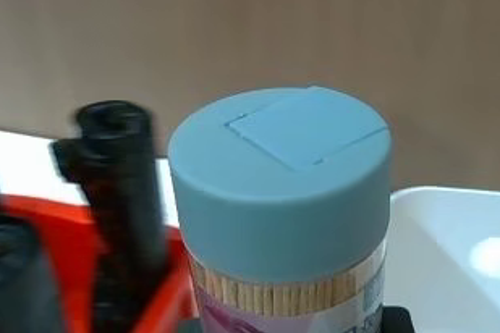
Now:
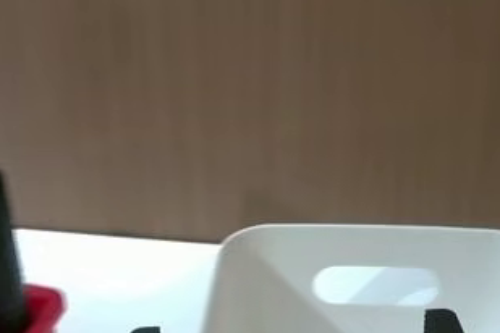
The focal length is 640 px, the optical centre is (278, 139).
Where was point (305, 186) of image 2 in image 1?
[456, 137]
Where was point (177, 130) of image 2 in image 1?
[320, 67]
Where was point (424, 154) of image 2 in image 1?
out of view
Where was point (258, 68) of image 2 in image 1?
[417, 4]
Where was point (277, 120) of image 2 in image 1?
[433, 63]
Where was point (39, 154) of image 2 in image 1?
[174, 84]
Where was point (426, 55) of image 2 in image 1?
out of view
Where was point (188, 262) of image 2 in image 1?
hidden
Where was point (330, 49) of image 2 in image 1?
out of view
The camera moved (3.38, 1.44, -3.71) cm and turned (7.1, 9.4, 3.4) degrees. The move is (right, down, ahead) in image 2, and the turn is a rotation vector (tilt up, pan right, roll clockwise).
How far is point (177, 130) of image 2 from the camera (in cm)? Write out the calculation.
Match in image 1: (320, 67)
Lens distortion: small
Corrected for the turn = (320, 67) rotated by (-7.1, -9.4, -3.4) degrees = (213, 147)
Disparity in x = 213 - 177 = 36 px
Pixels from centre = 213 - 278 = -65 px
Depth = (focal length · move right - pixels from centre · move ahead) / disparity = (640 · 3.38 - (-65) · (-3.71)) / 36 = (2163.2 - 241.15) / 36 = 1922.05 / 36 = 53.4 cm
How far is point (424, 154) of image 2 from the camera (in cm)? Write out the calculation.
Match in image 1: out of view, so can't triangulate
Estimated depth ≈ 50.6 cm
